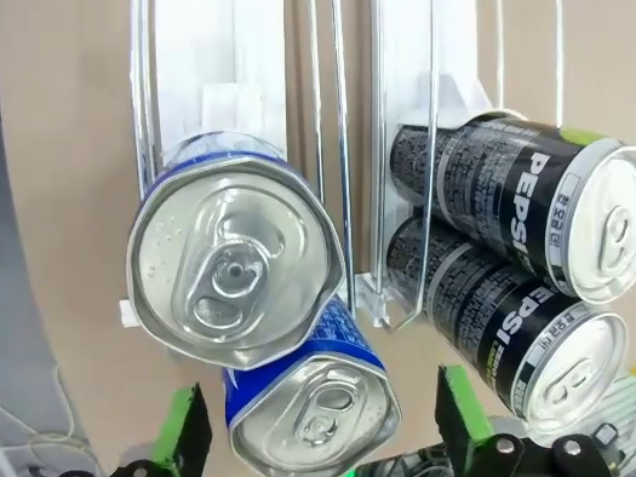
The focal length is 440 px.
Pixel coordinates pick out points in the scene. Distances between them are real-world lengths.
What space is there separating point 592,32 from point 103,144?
1.119ft

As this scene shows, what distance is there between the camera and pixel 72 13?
18.4 cm

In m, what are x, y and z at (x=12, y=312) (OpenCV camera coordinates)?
(-0.896, 0.214, 1.064)

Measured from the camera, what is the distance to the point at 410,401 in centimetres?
32.1

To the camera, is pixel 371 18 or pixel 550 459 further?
pixel 371 18

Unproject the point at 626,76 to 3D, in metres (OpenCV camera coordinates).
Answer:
(0.252, -0.133, 0.279)

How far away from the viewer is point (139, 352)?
10.09 inches

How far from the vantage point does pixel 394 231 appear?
0.26 m

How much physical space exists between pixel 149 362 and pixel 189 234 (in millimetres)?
181

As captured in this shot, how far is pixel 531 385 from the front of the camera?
5.35 inches

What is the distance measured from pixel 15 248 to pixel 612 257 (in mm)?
1296

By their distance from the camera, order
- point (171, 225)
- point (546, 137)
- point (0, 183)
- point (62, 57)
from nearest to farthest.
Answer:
point (171, 225), point (546, 137), point (62, 57), point (0, 183)

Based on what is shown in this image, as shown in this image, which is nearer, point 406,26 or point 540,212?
point 540,212

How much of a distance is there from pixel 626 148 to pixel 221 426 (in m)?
0.29

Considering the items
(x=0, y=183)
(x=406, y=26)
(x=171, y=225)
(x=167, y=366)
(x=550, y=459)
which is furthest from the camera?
(x=0, y=183)

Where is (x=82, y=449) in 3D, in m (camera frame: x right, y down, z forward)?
(-0.805, 0.725, 1.240)

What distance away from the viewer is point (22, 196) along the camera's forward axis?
0.21 meters

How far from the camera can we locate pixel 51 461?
1.23 m

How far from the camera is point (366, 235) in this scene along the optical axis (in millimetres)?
260

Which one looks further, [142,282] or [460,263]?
[460,263]

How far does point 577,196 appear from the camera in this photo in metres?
0.12

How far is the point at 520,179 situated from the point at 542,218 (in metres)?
0.02

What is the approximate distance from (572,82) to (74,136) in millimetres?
325
